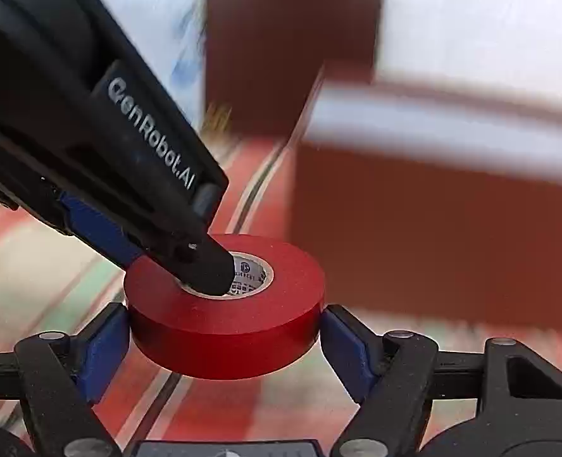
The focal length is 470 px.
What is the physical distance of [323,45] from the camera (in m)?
0.515

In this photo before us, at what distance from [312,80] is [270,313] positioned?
0.460m

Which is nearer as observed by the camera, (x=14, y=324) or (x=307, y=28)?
(x=14, y=324)

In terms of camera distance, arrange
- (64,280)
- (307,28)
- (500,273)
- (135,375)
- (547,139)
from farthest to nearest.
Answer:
(307,28), (547,139), (64,280), (500,273), (135,375)

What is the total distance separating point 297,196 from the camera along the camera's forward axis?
0.214 metres

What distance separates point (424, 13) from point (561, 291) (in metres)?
0.403

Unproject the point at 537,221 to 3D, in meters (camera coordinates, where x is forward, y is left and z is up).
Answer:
(0.213, -0.131, 0.001)

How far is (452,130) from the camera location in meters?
0.375

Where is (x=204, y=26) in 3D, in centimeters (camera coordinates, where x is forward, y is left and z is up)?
(52.1, 8.9, 24.2)

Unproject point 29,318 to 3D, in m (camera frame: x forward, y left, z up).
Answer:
(0.215, 0.129, -0.049)

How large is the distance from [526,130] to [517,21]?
0.750 ft

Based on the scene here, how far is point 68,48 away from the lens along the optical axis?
67 mm

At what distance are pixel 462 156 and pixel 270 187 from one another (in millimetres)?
235

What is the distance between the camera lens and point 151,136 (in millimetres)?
89

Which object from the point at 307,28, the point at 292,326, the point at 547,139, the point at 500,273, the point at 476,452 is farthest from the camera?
the point at 307,28

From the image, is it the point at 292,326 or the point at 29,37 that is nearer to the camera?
the point at 29,37

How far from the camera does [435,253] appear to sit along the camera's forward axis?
223 mm

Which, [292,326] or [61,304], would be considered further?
[61,304]

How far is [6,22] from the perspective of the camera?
57mm

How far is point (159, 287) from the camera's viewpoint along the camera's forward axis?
126 mm

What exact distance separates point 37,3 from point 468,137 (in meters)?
0.376

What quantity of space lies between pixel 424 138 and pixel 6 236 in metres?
0.337

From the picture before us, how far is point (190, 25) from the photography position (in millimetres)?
521
